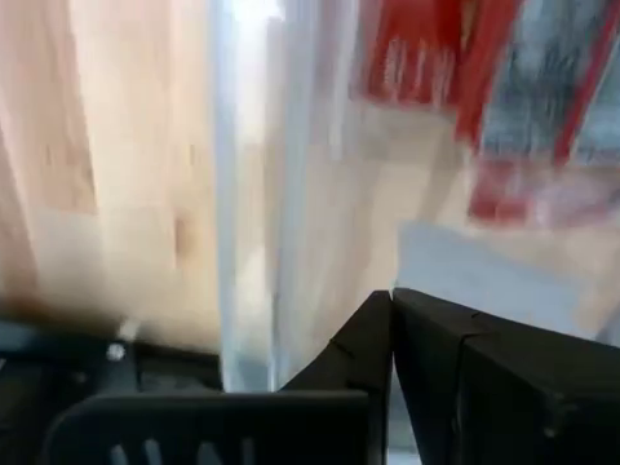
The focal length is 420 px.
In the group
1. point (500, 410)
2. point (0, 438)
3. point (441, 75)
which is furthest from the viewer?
point (0, 438)

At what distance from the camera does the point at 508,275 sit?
249mm

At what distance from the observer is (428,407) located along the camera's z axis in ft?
0.224

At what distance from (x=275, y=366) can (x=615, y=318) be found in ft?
0.769

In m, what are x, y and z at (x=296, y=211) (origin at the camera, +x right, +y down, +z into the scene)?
(-0.007, -0.012, 0.246)

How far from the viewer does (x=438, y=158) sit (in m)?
0.220

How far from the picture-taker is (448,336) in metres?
0.070

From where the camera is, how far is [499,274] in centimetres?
25.0

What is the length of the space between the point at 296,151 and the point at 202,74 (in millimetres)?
60

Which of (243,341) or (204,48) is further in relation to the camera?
(243,341)

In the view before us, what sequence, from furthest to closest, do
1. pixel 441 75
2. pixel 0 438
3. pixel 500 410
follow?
pixel 0 438, pixel 441 75, pixel 500 410

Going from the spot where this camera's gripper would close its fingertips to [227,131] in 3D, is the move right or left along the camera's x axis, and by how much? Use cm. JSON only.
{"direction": "left", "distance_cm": 6.4}

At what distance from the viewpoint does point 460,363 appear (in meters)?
0.065

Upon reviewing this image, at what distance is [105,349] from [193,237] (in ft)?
0.327

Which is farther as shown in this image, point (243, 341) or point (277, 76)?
point (243, 341)

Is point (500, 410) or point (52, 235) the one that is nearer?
point (500, 410)

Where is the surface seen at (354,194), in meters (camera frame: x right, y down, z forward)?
(0.026, -0.022, 0.237)

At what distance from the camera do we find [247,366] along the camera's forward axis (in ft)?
1.014

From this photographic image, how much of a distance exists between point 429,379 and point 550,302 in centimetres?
23.3

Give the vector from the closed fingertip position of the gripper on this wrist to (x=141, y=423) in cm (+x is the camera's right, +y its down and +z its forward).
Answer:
(-3.6, -0.3, -6.9)

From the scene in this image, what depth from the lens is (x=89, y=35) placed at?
0.683 ft

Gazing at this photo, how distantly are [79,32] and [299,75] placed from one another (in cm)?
10.4

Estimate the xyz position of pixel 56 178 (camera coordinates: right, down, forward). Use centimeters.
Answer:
(-14.1, -3.0, 24.7)

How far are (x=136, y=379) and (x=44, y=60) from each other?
197mm

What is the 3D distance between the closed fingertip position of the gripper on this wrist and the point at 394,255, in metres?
0.149

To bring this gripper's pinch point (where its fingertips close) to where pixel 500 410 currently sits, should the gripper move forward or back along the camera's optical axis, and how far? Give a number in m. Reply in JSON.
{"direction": "back", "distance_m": 0.070}

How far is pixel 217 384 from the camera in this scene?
0.297m
